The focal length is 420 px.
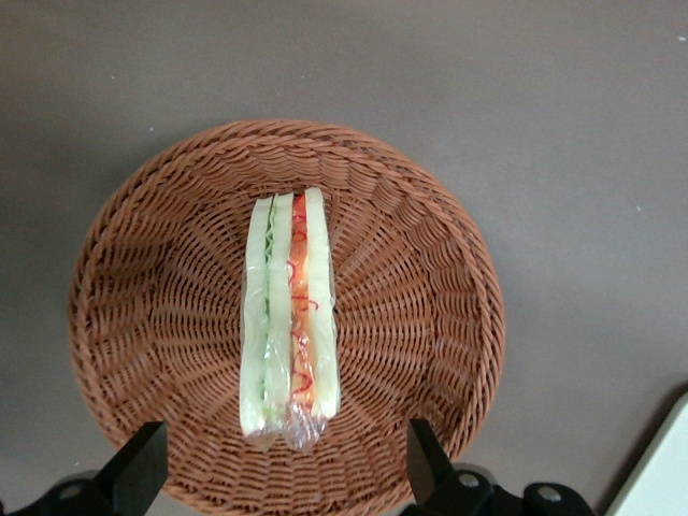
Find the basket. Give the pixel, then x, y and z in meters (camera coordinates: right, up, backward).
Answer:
[161,269], at (-0.137, -0.004, -0.307)

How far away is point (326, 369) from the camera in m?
0.22

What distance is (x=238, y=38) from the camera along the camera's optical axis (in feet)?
0.95

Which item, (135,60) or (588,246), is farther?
(588,246)

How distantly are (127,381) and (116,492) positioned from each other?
220mm

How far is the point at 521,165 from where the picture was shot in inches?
12.19

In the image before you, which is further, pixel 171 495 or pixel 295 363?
pixel 171 495

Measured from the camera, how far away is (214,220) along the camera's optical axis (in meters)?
0.30

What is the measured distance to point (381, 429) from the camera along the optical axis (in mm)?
335

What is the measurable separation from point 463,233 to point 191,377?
231 millimetres

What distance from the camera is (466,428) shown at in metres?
0.29

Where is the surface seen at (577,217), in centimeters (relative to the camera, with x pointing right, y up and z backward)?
(17.7, 3.5, -31.8)

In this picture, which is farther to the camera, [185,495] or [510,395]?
[510,395]

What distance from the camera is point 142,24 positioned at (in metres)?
0.28

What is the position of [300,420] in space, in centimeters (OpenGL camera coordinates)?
(-2.3, -7.8, -20.7)

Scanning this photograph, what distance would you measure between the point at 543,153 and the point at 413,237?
117mm

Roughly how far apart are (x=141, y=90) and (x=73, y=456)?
30.2 centimetres

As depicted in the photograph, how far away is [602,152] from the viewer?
12.16 inches
